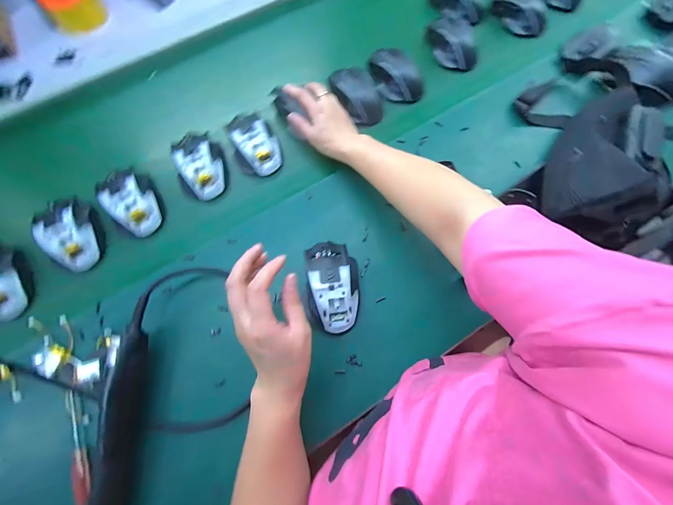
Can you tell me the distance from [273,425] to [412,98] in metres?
0.518

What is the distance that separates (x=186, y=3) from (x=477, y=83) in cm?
61.0

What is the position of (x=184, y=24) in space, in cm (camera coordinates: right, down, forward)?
(-31.3, -46.7, 60.9)

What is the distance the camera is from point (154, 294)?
14.61 inches

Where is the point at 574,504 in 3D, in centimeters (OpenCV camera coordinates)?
(10.5, 11.1, 13.1)

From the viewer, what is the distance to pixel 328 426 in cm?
34.9

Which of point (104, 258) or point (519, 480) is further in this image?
point (104, 258)

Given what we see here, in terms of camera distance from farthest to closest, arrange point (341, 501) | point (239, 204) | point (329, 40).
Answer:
1. point (329, 40)
2. point (239, 204)
3. point (341, 501)

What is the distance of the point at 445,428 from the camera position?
0.217 m

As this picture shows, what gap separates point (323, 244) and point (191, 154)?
9.57 inches

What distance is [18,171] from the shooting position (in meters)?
0.549

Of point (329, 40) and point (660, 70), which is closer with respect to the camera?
point (660, 70)

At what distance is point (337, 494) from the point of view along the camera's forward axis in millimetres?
237

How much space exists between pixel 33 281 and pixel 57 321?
0.092m

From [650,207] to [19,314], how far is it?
0.820 metres

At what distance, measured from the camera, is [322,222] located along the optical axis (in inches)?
17.34

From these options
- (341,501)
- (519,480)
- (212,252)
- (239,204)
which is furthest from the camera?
(239,204)

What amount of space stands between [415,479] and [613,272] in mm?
178

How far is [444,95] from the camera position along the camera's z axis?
52.7cm

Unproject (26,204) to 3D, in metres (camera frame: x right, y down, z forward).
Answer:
(-0.627, -0.097, 0.600)

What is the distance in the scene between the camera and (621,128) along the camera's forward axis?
41.7cm

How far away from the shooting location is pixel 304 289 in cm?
38.0

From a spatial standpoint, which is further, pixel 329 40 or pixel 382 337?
pixel 329 40
